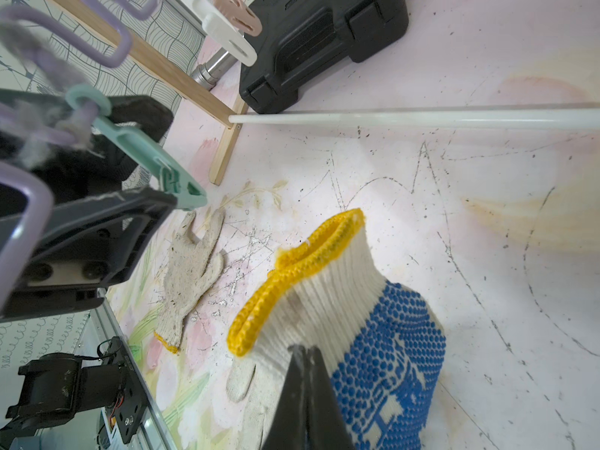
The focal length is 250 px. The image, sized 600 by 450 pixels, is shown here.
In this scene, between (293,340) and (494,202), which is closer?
(293,340)

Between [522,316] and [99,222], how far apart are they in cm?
25.4

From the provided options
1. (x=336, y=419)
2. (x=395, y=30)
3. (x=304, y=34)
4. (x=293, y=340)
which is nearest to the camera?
(x=336, y=419)

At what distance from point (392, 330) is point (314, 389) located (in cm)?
5.9

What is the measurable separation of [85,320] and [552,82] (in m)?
0.985

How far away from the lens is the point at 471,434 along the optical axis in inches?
6.97

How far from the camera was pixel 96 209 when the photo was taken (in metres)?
0.095

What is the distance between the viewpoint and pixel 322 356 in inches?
3.73

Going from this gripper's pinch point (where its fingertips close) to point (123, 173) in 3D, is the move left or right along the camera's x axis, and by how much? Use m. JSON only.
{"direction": "left", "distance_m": 0.108}

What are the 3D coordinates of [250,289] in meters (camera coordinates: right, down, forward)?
(-0.067, 0.081, 0.344)

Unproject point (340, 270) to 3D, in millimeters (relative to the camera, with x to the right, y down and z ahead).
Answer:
(16, 17, 102)

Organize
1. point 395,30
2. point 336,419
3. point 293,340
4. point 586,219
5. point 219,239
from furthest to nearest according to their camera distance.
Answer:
point 219,239 → point 395,30 → point 586,219 → point 293,340 → point 336,419

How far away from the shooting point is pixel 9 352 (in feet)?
1.963

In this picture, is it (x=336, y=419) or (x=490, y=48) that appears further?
(x=490, y=48)

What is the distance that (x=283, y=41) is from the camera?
334 millimetres

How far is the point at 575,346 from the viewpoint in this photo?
6.21 inches

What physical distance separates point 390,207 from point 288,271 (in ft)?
0.610

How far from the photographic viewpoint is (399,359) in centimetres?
11.5

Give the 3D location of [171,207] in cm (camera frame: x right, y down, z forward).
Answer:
(-5.5, -0.7, 10.9)

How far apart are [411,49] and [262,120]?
21.3 centimetres

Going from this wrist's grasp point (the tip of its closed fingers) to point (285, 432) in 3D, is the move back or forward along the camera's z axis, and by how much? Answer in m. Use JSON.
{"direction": "back", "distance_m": 0.035}

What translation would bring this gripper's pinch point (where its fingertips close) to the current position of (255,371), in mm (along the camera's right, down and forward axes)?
(-53, 110, 201)

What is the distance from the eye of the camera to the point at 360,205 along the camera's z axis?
0.273 meters

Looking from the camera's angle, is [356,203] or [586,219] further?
[356,203]

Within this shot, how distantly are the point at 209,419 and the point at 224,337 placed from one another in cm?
9.2

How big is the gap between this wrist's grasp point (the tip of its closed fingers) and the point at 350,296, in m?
0.030

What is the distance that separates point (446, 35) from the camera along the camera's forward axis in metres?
0.260
